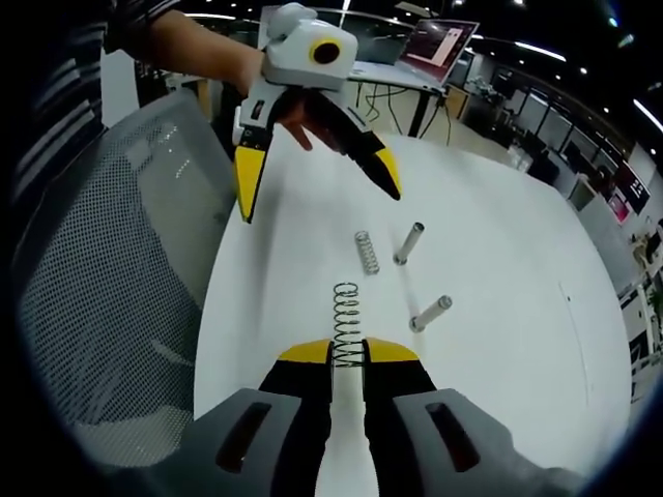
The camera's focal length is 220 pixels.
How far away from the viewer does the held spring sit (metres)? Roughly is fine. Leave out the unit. 0.20
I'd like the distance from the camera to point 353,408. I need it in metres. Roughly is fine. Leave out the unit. 0.14
